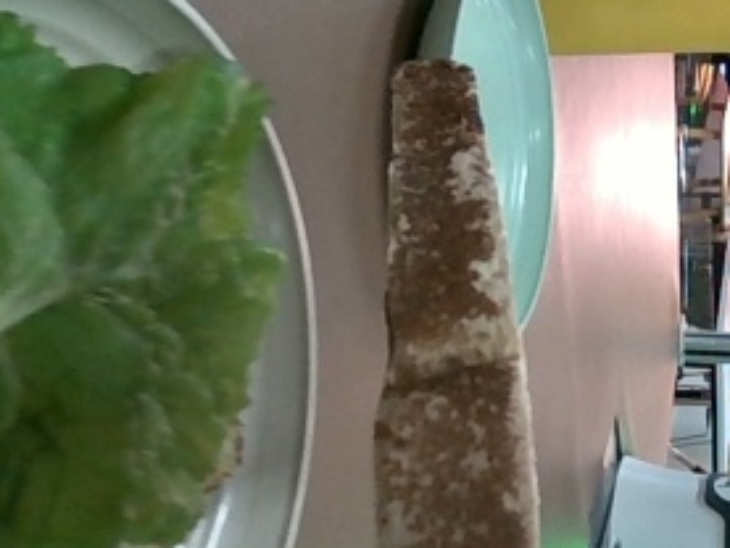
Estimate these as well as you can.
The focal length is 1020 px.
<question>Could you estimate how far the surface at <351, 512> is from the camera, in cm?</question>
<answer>approximately 42.2 centimeters</answer>
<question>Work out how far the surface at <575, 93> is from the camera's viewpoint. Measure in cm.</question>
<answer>approximately 80.0 centimeters</answer>
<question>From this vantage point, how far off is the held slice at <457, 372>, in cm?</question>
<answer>approximately 13.3 centimeters</answer>
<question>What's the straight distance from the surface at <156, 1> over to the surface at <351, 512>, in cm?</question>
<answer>approximately 24.2 centimeters</answer>
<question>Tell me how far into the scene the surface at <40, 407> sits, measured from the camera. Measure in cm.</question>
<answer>approximately 19.3 centimeters</answer>
